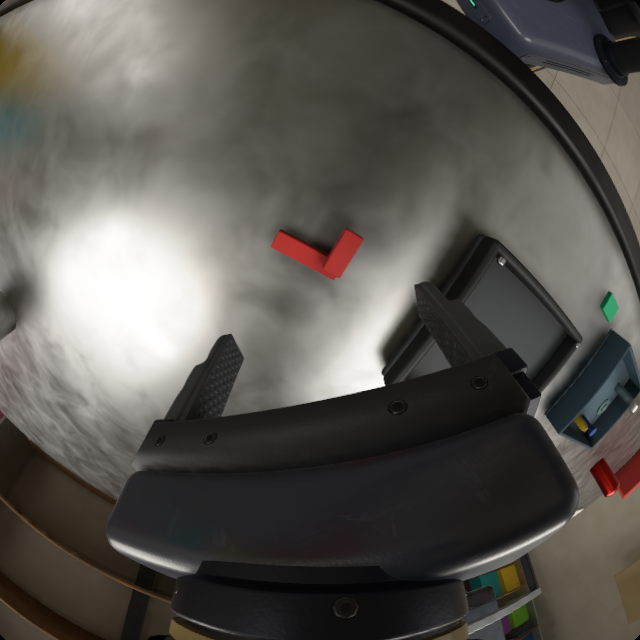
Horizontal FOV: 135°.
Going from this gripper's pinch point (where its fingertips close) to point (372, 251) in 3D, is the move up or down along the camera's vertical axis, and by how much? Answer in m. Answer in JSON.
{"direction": "up", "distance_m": 0.046}

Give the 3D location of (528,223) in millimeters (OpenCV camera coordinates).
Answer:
(155, -72, 151)

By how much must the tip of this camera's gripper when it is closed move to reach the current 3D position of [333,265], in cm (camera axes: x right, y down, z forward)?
(0.6, -3.4, -0.1)

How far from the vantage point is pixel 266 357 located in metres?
0.205

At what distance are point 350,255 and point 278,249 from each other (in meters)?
0.044

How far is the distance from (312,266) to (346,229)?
0.032 metres

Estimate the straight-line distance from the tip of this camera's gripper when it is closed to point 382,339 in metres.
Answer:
0.061

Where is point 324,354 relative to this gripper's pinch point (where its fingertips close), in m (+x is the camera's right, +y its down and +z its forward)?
(0.002, 0.024, 0.047)

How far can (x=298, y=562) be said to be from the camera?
0.032 metres

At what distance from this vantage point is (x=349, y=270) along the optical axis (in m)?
0.173

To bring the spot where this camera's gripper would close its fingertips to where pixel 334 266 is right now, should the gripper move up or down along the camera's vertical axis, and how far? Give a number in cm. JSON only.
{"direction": "up", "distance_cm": 3.3}

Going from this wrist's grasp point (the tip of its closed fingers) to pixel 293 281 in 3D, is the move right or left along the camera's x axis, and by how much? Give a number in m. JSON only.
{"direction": "left", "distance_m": 0.019}

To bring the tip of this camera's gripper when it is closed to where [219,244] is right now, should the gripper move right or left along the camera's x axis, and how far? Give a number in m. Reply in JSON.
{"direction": "left", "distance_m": 0.068}

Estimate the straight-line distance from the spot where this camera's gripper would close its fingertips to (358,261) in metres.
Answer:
0.048

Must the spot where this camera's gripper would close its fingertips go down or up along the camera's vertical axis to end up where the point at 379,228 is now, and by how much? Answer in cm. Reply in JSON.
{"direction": "up", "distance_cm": 5.9}

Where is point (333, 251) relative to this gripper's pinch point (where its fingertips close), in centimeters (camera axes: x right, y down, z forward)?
(0.6, -4.2, -0.5)

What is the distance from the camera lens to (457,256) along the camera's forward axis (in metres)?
0.166

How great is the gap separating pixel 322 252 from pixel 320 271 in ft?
0.039

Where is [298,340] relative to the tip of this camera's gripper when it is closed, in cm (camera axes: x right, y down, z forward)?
(-1.8, 1.3, 4.1)

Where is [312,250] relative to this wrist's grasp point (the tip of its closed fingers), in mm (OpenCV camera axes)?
(-6, -44, 3)
